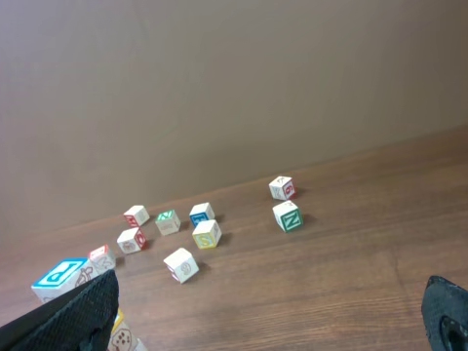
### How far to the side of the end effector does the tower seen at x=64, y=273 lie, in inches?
Left 6 inches

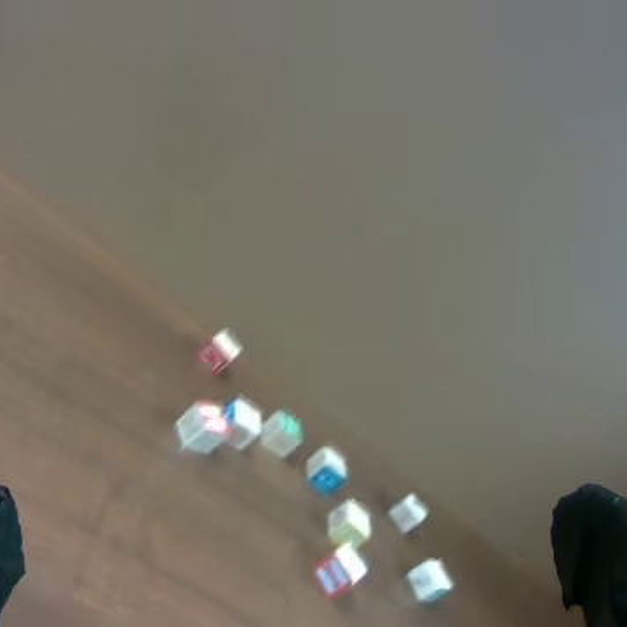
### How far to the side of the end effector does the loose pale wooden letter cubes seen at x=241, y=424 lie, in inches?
Left 2 inches

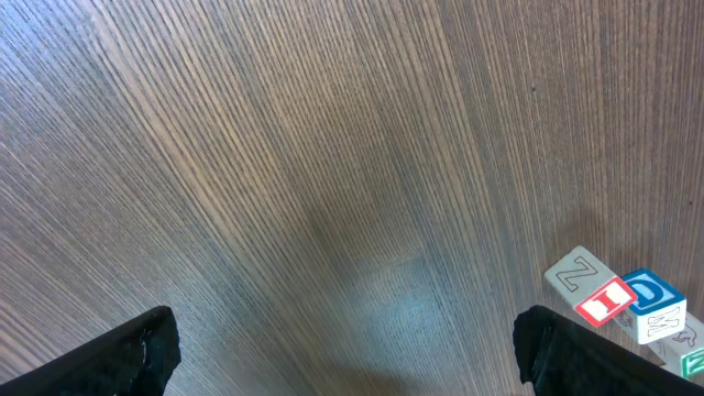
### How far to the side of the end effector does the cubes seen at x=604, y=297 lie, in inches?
Right 6 inches

